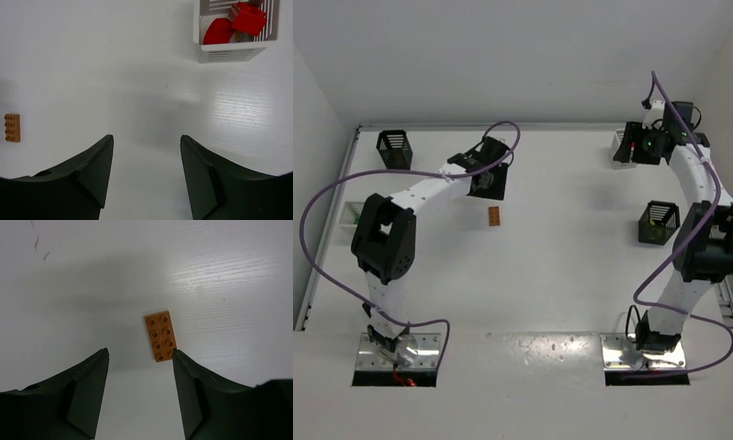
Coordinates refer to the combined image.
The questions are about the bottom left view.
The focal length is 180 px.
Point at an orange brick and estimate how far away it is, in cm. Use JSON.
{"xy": [161, 336], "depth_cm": 23.2}
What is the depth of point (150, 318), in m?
0.23
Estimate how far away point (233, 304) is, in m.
0.22
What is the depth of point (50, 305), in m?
0.23
